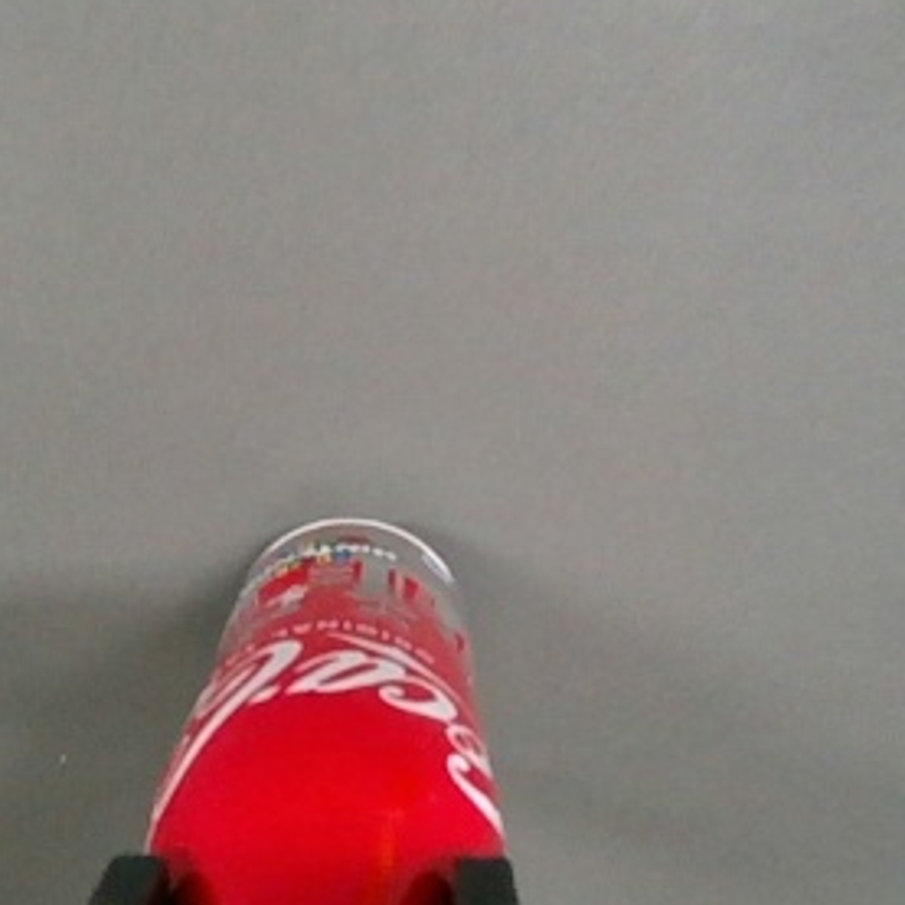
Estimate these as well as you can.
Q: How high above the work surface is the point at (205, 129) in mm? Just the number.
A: 0
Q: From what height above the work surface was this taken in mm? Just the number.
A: 287
